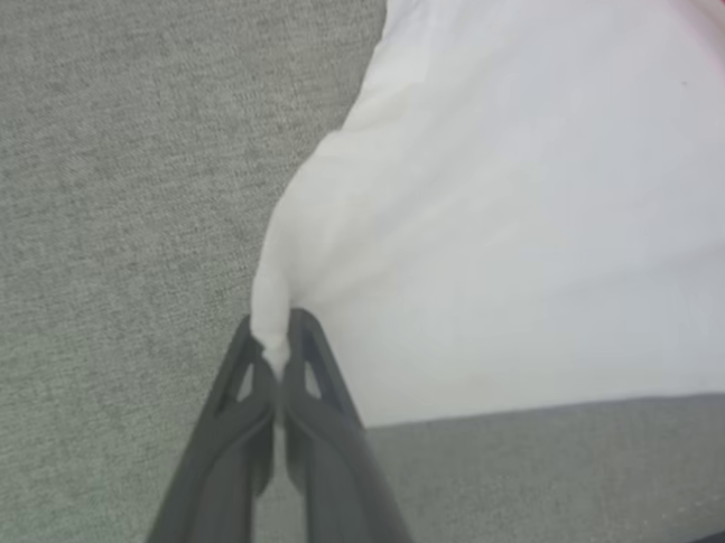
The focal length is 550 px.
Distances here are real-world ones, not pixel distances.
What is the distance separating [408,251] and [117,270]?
0.082 metres

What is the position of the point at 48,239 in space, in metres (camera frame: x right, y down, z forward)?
(-0.090, -0.009, 0.149)

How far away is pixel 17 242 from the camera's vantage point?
0.147 metres

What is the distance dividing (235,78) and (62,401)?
10.6 cm

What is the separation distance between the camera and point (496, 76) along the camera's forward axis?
0.525 ft

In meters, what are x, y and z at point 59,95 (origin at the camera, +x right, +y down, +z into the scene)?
(-0.090, -0.053, 0.155)

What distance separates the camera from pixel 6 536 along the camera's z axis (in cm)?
13.7

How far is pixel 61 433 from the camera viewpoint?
0.143 meters

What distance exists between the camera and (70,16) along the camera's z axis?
16.0cm

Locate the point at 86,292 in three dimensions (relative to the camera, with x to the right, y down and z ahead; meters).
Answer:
(-0.078, 0.006, 0.148)

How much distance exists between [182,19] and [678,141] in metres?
0.148

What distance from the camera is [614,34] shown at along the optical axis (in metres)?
0.166

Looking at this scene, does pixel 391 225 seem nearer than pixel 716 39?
Yes

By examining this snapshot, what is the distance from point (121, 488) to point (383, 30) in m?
0.154

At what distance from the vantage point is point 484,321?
0.496 feet

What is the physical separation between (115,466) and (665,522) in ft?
0.520

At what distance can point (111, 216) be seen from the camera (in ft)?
0.498

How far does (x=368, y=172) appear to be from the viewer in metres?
0.149

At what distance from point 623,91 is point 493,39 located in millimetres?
39
